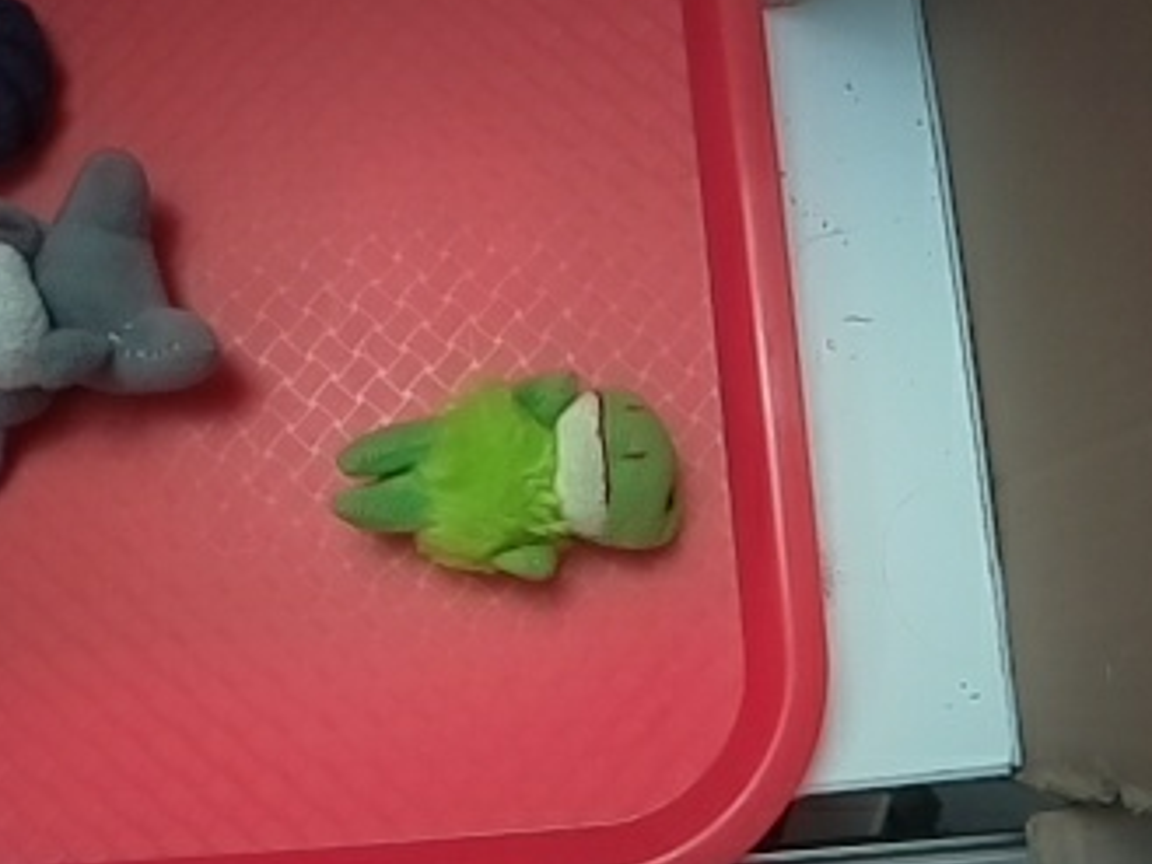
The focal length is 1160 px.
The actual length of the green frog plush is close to 8 cm.
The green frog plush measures 5 cm across.
